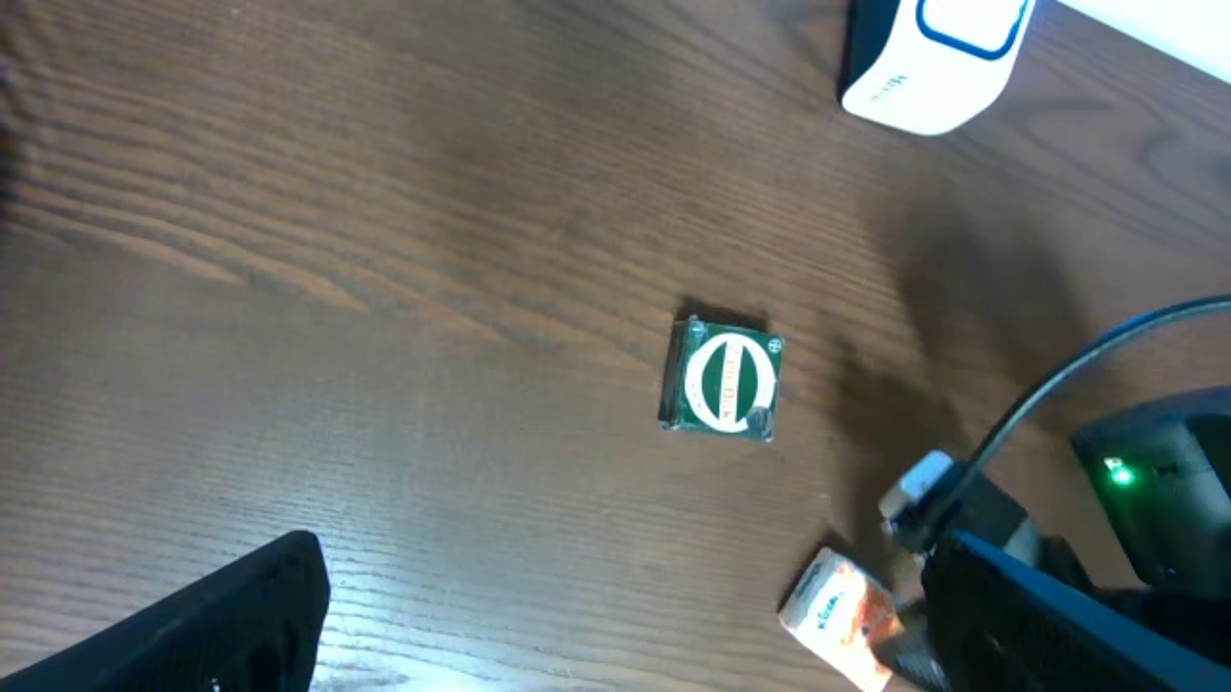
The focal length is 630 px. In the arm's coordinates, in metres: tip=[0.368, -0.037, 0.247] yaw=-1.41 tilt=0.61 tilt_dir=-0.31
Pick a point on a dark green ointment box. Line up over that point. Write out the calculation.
Dark green ointment box: pixel (724, 358)
Going straight down, the gripper lands at: (471, 444)
Offset right in the image: about 0.138 m
Offset up in the image: about 0.050 m
Image right, in the arm's axes = (cos(yaw), sin(yaw)) = (cos(-1.41), sin(-1.41)) = (0.160, -0.987)
Image up, in the arm's axes = (-sin(yaw), cos(yaw)) = (0.987, 0.160)
Move = offset right * image right + offset up * image up = 0.138 * (0.160, -0.987) + 0.050 * (0.987, 0.160) = (0.071, -0.128) m
Target = tip + move = (0.368, -0.037) + (0.071, -0.128) = (0.439, -0.165) m
Length of the move = sqrt(0.071^2 + (-0.128)^2) = 0.146 m
Lined up before the move (within 0.02 m)? 0.146 >= 0.02, so no
